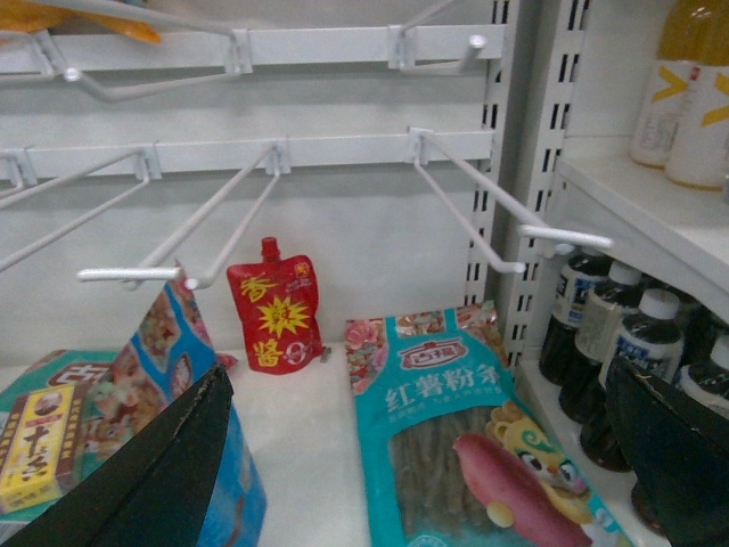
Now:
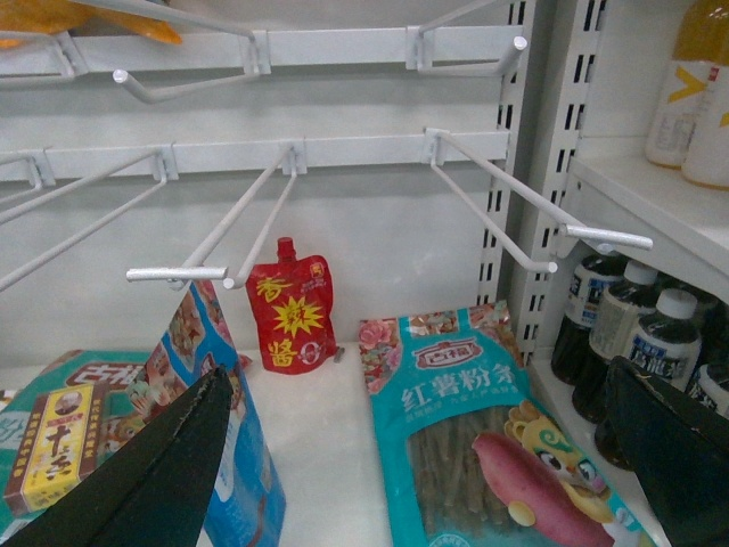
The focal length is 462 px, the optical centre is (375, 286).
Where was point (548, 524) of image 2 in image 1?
[526, 525]
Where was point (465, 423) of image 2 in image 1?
[447, 423]
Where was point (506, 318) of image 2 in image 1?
[493, 318]
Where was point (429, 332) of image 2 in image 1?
[416, 332]
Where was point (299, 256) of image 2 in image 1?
[283, 256]
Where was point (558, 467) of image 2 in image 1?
[539, 468]
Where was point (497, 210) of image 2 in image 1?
[483, 209]
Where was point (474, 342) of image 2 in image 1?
[459, 342]
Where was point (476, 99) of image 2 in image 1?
[461, 98]
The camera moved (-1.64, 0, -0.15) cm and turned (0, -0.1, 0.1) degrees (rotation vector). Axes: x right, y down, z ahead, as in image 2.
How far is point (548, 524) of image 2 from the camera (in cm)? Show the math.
In image 1: (526, 525)
Lens distortion: small
With the camera's turn undone = (526, 525) rotated by (0, 0.1, -0.1) degrees = (527, 525)
Parallax in x = 527 − 548 = -21 px
Pixels from centre = 527 − 375 = 152 px
Depth = (focal length × move right − pixels from centre × move ahead) ÷ parallax = (462 × (-1.64) − 152 × (-0.15)) ÷ (-21) = (-757.68 − (-22.8)) ÷ (-21) = -734.88 ÷ (-21) = 35.0 cm
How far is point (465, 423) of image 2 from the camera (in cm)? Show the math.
In image 1: (447, 423)
Lens distortion: small
With the camera's turn undone = (447, 423) rotated by (0, 0.1, -0.1) degrees = (448, 423)
Parallax in x = 448 − 465 = -17 px
Pixels from centre = 448 − 375 = 73 px
Depth = (focal length × move right − pixels from centre × move ahead) ÷ parallax = (462 × (-1.64) − 73 × (-0.15)) ÷ (-17) = (-757.68 − (-10.95)) ÷ (-17) = -746.73 ÷ (-17) = 43.9 cm
